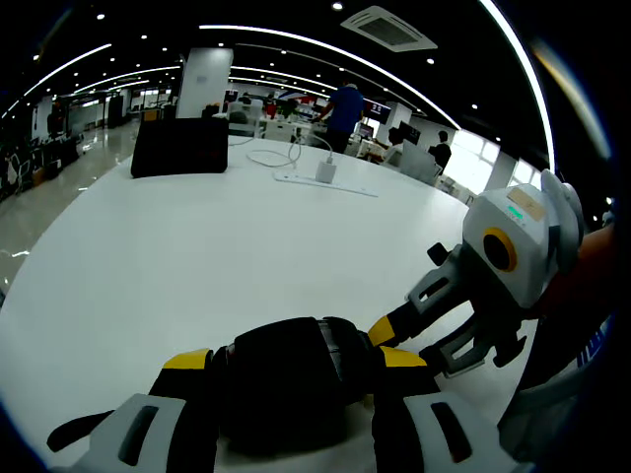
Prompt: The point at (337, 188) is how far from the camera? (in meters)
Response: 0.511 m

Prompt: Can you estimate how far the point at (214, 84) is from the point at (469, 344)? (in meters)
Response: 5.813 m

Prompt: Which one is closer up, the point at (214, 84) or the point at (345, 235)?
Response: The point at (345, 235)

